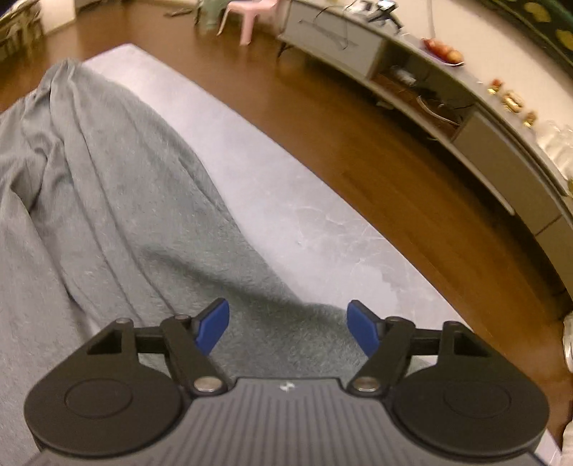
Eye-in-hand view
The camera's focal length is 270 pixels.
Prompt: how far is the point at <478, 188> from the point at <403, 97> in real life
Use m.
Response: Best guess: 0.62 meters.

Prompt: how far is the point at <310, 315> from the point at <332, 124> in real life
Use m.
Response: Best guess: 1.12 meters.

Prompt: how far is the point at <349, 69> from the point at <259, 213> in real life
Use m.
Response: Best guess: 1.23 meters.

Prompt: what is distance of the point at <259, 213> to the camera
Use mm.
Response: Its depth is about 245 millimeters.

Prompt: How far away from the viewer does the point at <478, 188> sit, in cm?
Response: The depth is 112 centimeters.

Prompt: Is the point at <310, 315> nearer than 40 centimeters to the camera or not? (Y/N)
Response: Y

